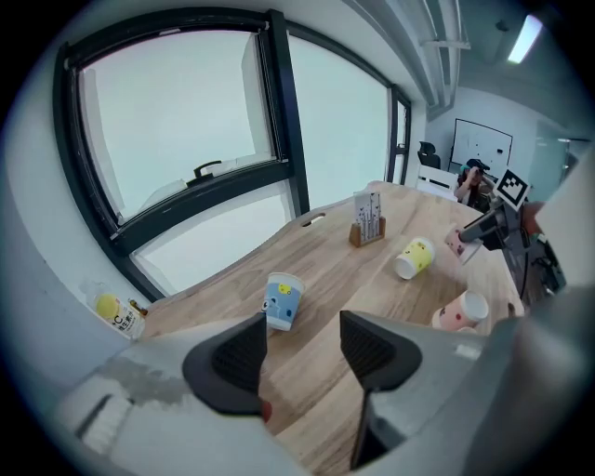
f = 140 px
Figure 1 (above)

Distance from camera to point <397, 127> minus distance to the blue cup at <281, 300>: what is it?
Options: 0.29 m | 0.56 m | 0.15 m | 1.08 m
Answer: 1.08 m
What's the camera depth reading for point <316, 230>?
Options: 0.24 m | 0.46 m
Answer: 0.46 m
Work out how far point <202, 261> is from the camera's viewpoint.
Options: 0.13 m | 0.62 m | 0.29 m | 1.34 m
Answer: 0.62 m
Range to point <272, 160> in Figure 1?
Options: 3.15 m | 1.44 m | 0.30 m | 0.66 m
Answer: 0.66 m
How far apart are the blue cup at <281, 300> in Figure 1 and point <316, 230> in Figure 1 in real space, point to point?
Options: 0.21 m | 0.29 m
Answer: 0.29 m
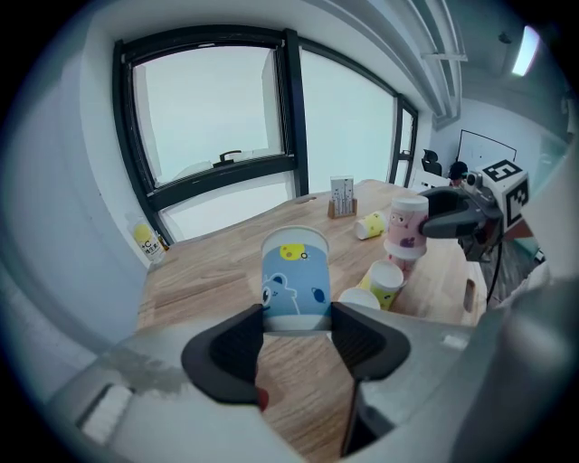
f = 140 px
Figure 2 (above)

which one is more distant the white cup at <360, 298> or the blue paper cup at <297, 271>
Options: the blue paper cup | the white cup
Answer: the white cup
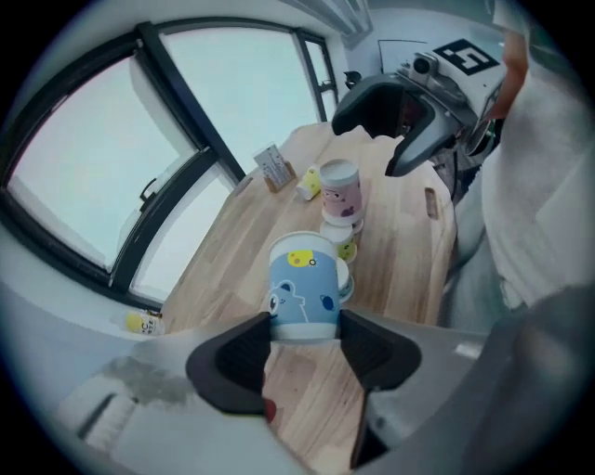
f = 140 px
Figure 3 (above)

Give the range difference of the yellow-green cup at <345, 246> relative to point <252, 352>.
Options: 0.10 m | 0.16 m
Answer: 0.16 m
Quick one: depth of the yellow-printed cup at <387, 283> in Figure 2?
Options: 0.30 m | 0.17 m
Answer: 0.17 m
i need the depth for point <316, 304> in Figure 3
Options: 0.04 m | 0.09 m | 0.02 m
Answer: 0.09 m
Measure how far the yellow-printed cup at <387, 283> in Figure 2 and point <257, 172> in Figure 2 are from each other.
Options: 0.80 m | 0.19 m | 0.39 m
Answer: 0.80 m
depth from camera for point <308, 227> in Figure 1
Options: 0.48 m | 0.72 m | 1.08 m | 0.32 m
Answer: 0.48 m
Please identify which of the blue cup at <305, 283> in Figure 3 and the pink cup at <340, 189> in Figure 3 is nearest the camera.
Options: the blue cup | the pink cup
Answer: the blue cup
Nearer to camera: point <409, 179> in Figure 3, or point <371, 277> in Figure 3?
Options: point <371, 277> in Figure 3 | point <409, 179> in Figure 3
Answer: point <371, 277> in Figure 3
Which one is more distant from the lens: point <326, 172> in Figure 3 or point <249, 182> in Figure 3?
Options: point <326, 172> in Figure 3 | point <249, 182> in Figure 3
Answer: point <249, 182> in Figure 3
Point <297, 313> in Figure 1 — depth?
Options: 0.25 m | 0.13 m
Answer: 0.25 m
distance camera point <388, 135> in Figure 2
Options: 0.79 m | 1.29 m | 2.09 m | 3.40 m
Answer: 1.29 m
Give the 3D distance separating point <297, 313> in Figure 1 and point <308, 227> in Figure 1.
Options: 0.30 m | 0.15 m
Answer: 0.30 m
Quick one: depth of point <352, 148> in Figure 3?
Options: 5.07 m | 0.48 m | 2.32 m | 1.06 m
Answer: 0.48 m
